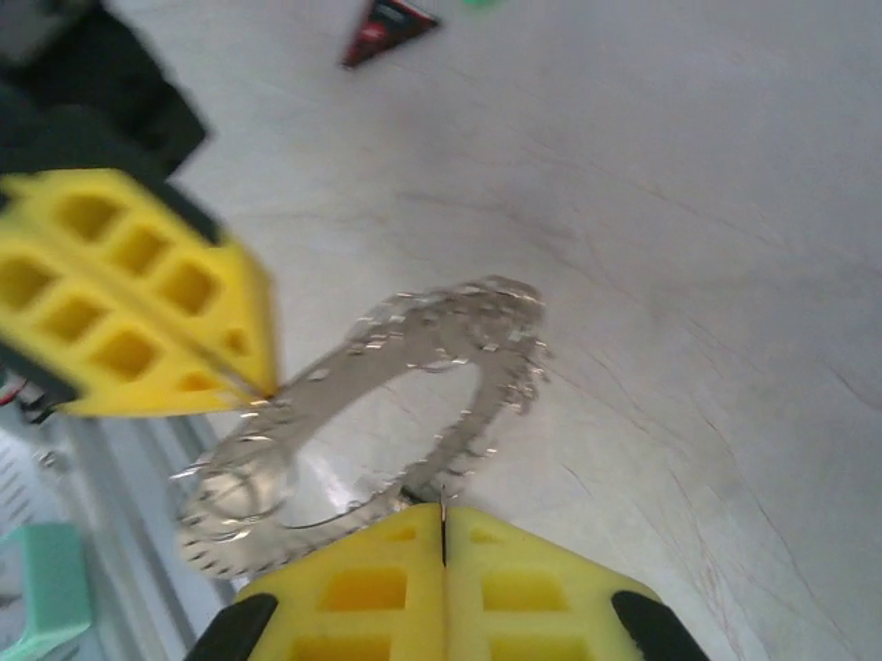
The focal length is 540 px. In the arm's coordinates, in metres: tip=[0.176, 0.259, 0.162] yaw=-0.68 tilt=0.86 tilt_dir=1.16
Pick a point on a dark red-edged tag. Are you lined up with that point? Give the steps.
Dark red-edged tag: pixel (390, 24)
Spot straight below the gripper: (548, 536)
Offset right in the image ≈ -0.074 m
Offset up in the image ≈ 0.308 m
Image right, in the arm's axes = (cos(yaw), sin(yaw)) = (cos(-0.68), sin(-0.68)) = (0.778, -0.629)
Image up, in the arm's axes = (-sin(yaw), cos(yaw)) = (0.629, 0.778)
Move = offset right × image right + offset up × image up = -0.074 × (0.778, -0.629) + 0.308 × (0.629, 0.778) = (0.136, 0.286) m
Goal = tip + move = (0.176, 0.259) + (0.136, 0.286) = (0.312, 0.545) m
Distance to move = √(0.136² + 0.286²) = 0.317 m
Lined up (within 0.02 m)? 0.317 ≥ 0.02, so no
